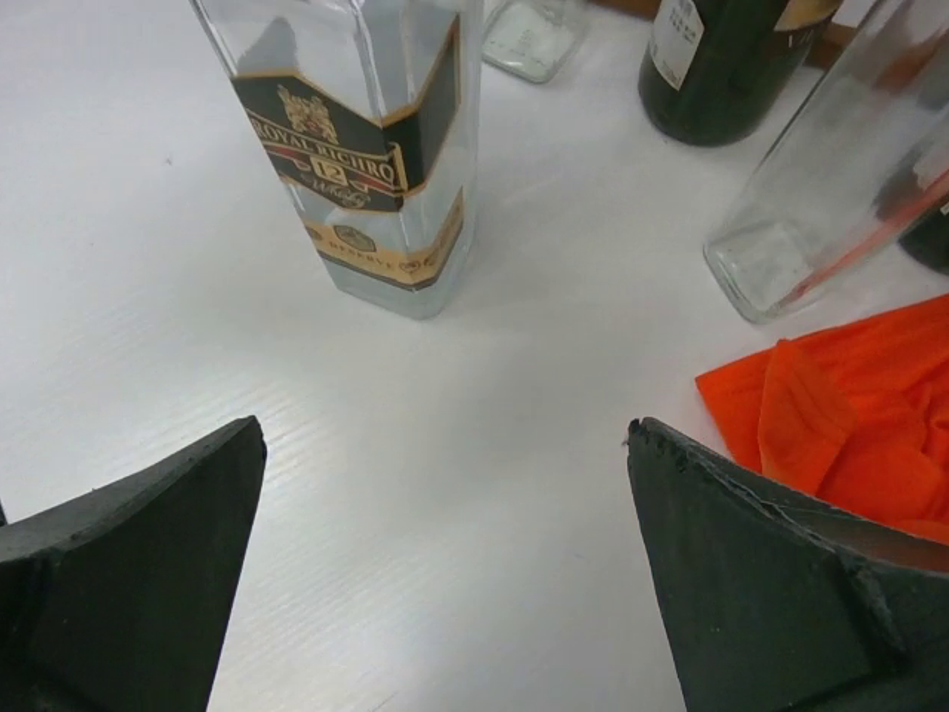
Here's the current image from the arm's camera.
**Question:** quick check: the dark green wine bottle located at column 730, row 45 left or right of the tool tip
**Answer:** right

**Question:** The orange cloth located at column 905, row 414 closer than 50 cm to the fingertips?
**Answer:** Yes

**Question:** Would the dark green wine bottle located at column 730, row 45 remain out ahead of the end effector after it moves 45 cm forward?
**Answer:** No

